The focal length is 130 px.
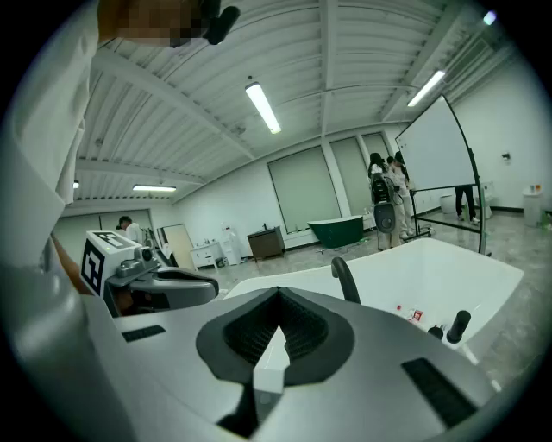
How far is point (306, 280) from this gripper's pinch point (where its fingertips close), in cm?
94.3

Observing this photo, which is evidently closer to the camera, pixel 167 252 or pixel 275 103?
pixel 275 103

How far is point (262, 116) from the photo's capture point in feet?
7.503

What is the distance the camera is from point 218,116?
236.9 centimetres

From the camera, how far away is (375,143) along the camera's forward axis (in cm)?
355.7

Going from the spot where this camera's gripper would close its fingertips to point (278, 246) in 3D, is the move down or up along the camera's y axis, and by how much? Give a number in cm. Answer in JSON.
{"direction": "down", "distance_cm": 78.8}

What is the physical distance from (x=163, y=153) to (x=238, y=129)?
7.186ft

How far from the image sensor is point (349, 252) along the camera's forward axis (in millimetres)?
2999

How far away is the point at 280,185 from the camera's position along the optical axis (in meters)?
4.486

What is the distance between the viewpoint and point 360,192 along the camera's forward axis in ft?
13.141

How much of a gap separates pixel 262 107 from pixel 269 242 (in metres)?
3.693

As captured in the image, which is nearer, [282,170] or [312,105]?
[312,105]

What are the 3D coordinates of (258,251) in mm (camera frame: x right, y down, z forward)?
(-659, 1069, 4504)

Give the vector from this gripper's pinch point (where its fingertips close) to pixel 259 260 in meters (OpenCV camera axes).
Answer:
(-0.644, 1.369, 4.526)

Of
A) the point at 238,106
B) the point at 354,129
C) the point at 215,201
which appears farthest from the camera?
the point at 215,201

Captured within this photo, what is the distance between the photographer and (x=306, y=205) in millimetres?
4394

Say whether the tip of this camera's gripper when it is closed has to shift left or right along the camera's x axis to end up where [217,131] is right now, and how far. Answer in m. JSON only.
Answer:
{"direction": "left", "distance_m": 1.371}

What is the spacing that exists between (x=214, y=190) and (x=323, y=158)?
14.470 ft

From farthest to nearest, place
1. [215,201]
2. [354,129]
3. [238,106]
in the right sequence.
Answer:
[215,201], [354,129], [238,106]

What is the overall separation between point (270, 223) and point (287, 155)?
2.480 meters

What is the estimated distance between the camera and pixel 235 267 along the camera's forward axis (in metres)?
4.608

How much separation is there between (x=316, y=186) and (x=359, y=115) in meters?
2.781

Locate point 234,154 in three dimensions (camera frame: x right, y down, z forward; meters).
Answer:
(-1.509, -2.336, 4.197)

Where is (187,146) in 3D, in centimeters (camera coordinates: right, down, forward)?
(-245.1, -205.6, 288.7)

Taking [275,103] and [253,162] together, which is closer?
[275,103]

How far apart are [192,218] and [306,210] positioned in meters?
5.033

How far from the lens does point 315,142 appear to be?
402.6 centimetres
